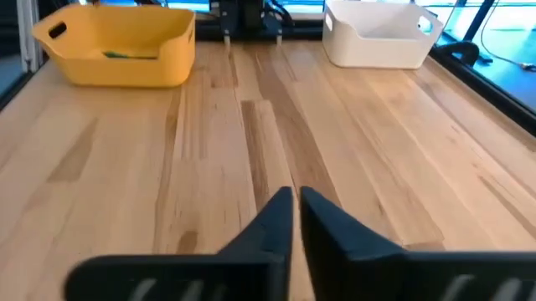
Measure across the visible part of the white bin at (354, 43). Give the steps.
Real span ≈ 20.1 cm
Opposite edges: (324, 32), (437, 38)
Span in pixels = √((437 − 324)² + (38 − 32)²) = 113 px
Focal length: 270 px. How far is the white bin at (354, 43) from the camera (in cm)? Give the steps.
Depth = focal length × real span ÷ span in pixels = 270 × 20.1 ÷ 113 = 48.0 cm
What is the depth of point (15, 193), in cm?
26.5
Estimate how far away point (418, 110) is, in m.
0.413
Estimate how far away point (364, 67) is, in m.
0.500
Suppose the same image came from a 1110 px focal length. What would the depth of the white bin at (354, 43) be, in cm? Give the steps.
Depth = focal length × real span ÷ span in pixels = 1110 × 20.1 ÷ 113 = 197.4 cm
